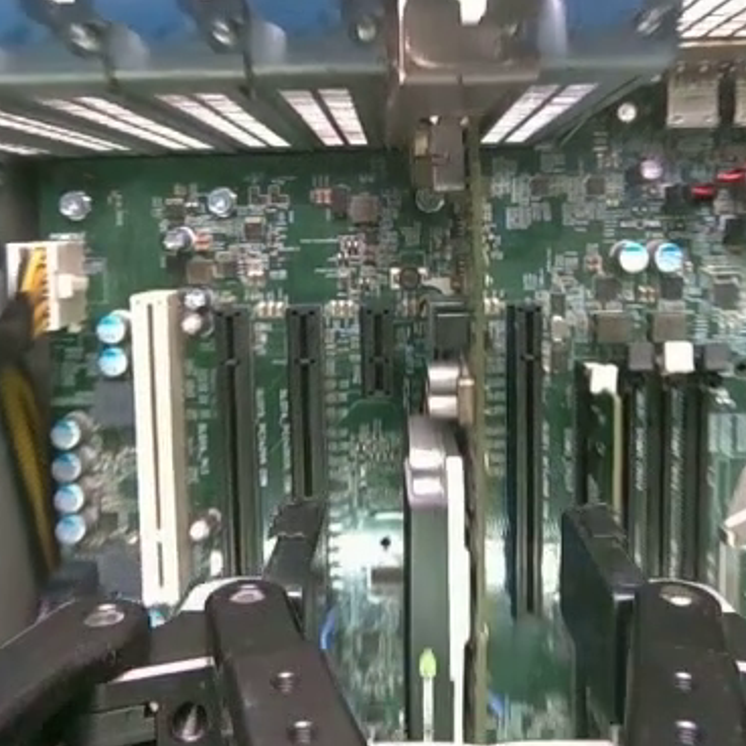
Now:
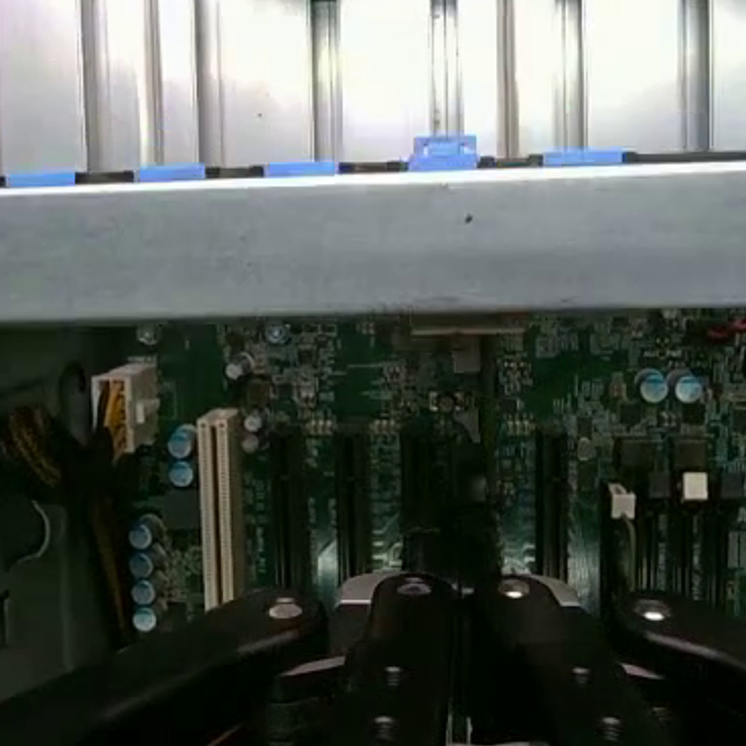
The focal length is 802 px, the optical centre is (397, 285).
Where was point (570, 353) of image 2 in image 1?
[542, 224]
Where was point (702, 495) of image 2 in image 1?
[686, 366]
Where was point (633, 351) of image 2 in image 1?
[609, 221]
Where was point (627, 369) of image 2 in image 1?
[603, 241]
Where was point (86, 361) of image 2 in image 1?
[2, 234]
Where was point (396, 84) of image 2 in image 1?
out of view
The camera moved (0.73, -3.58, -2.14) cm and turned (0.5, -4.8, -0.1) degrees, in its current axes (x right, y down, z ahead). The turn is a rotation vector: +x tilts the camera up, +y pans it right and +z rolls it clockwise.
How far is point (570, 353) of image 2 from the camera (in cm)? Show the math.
Same point in image 1: (542, 224)
Lens distortion: small
With the camera's turn undone = (542, 224) rotated by (-0.5, 4.8, 0.1) degrees = (613, 230)
Disparity in y = 230 - 353 = -123 px
Pixels from centre = 230 - 285 = -55 px
Depth = (focal length * move down - pixels from centre * move ahead) / disparity = (802 * (-3.58) - (-55) * (-2.14)) / (-123) = (-2871.16 - 117.7) / (-123) = -2988.86 / (-123) = 24.3 cm
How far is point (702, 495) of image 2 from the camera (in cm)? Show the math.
Same point in image 1: (686, 366)
Lens distortion: small
With the camera's turn undone = (686, 366) rotated by (-0.5, 4.8, 0.1) degrees = (765, 377)
Disparity in y = 377 - 495 = -118 px
Pixels from centre = 377 - 285 = 92 px
Depth = (focal length * move down - pixels from centre * move ahead) / disparity = (802 * (-3.58) - 92 * (-2.14)) / (-118) = (-2871.16 - (-196.88)) / (-118) = -2674.28 / (-118) = 22.7 cm
